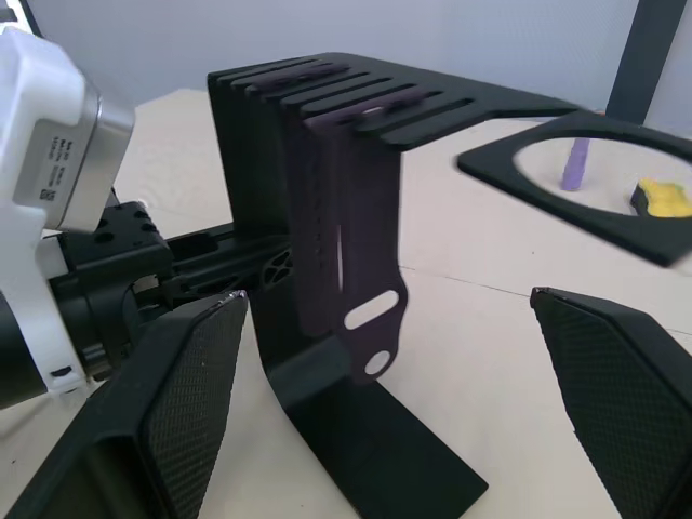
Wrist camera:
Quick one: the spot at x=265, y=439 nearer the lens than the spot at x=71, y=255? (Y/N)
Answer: N
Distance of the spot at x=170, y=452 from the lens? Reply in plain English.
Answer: The depth is 6.2 cm.
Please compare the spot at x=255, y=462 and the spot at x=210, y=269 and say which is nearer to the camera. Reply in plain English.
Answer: The spot at x=210, y=269 is closer.
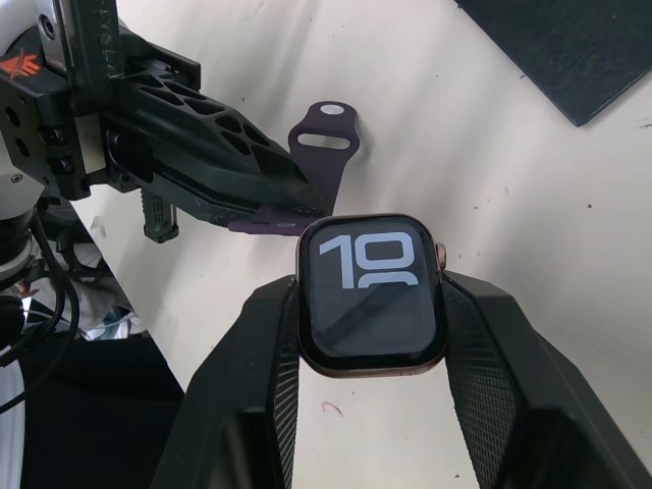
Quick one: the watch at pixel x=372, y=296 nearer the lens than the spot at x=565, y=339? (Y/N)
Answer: Y
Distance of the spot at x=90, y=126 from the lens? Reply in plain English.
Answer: The depth is 11.8 cm.
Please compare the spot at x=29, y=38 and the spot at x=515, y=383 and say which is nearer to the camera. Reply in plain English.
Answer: The spot at x=515, y=383 is closer.
